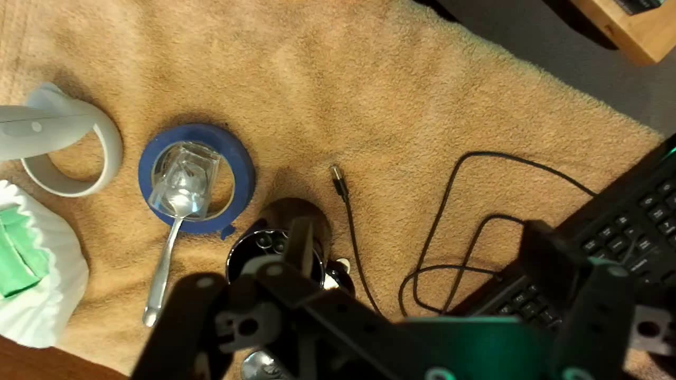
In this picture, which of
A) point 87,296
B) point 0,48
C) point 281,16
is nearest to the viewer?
point 281,16

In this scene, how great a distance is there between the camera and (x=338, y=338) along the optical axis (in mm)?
82

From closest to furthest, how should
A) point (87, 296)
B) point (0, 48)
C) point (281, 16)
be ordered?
1. point (281, 16)
2. point (0, 48)
3. point (87, 296)

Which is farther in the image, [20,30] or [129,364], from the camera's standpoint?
[129,364]

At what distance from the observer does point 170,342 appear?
0.086 m

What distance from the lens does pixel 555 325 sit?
39.0 cm

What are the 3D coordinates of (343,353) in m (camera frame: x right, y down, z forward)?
(0.000, 0.035, 0.083)

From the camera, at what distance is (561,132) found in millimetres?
366

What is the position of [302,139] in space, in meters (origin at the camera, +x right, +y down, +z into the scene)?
(-0.039, -0.053, 0.399)

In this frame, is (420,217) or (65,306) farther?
(65,306)

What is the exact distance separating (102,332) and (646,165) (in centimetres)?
60.2

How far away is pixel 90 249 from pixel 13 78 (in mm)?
197

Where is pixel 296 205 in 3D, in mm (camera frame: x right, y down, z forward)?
(-45, 14, 395)

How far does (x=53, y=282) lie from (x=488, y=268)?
17.85 inches

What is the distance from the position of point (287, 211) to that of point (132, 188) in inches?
7.18

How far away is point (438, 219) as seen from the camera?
1.281ft

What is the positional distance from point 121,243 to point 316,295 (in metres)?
0.423

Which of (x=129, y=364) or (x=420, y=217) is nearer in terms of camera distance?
(x=420, y=217)

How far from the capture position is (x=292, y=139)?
40.1 cm

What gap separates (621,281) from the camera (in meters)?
0.110

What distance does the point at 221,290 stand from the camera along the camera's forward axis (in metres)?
0.105

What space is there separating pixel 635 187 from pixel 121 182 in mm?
514

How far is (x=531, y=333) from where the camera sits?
0.302 ft
